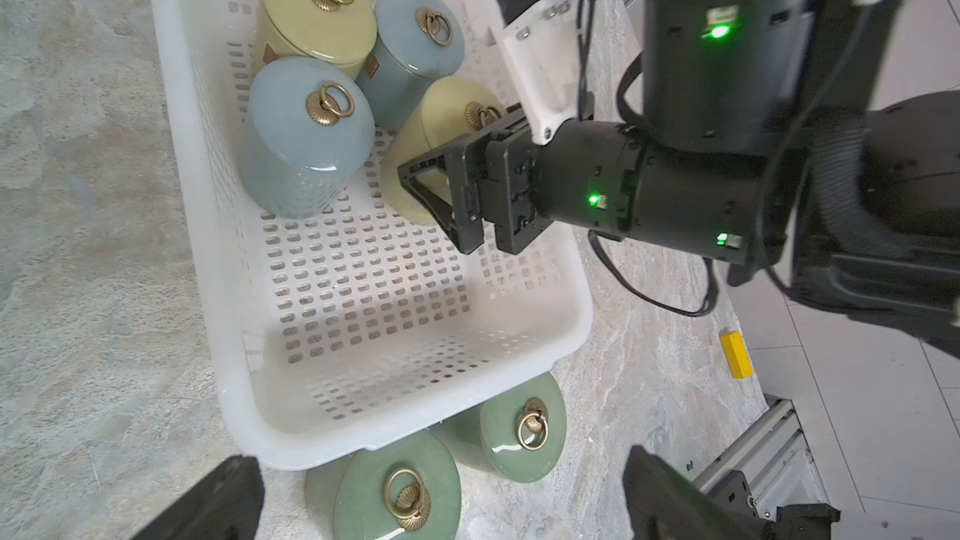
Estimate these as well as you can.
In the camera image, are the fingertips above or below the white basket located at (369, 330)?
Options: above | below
below
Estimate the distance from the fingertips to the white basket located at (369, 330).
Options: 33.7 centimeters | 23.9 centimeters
23.9 centimeters
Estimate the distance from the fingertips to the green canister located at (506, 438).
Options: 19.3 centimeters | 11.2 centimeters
19.3 centimeters
